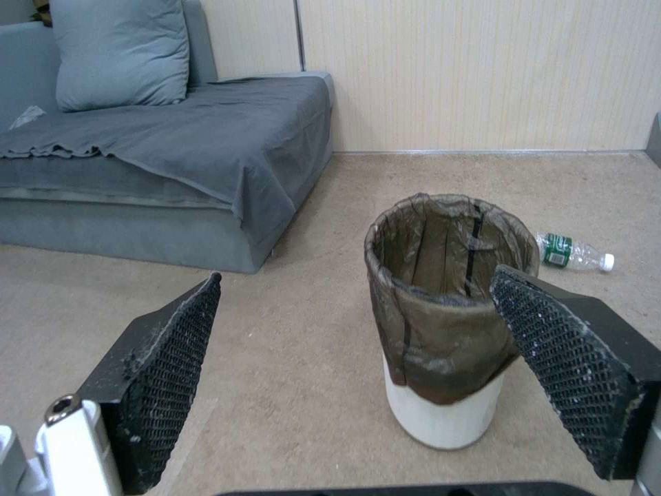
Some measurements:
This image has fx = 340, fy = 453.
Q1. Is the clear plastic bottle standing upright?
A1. No, the bottle is lying on its side on the floor.

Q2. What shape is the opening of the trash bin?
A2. The opening of the trash bin is round.

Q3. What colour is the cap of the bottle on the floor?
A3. White

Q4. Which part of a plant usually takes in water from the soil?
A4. The roots

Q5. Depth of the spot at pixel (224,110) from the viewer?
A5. About 110.3 centimetres

